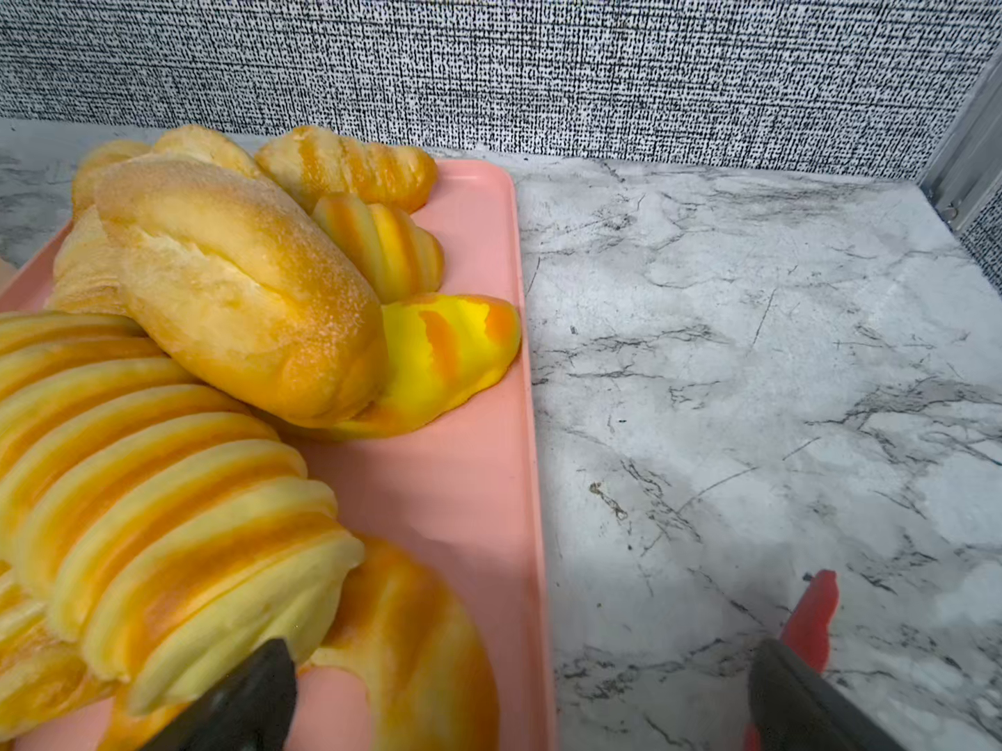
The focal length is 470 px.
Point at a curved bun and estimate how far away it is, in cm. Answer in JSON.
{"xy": [244, 291], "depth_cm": 14.5}
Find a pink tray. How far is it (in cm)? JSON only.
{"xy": [439, 488], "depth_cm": 19.0}
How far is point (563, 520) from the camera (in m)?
0.19
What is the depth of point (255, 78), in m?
0.39
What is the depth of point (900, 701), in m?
0.15
